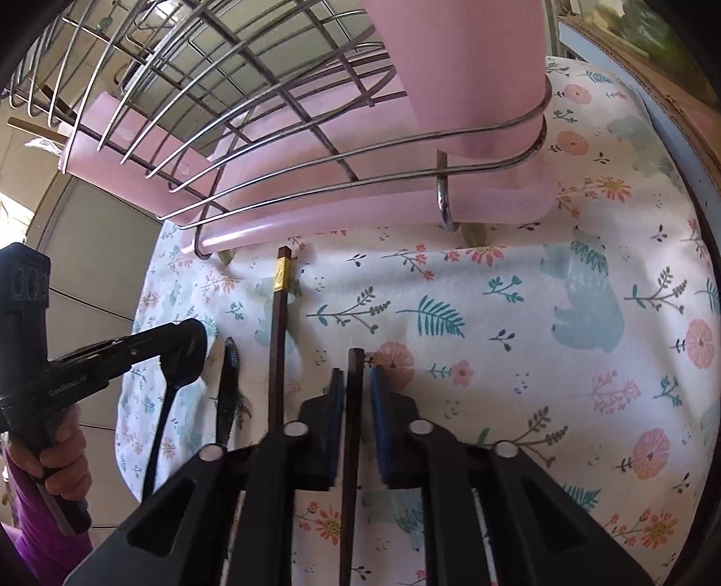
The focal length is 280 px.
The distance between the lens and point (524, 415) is 0.09m.
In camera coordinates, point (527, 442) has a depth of 0.09m.
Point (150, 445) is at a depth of 0.19m.
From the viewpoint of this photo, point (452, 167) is 0.09m away.
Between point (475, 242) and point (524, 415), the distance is 0.08m.
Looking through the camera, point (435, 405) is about 0.11m away.
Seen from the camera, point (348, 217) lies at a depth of 0.12m.
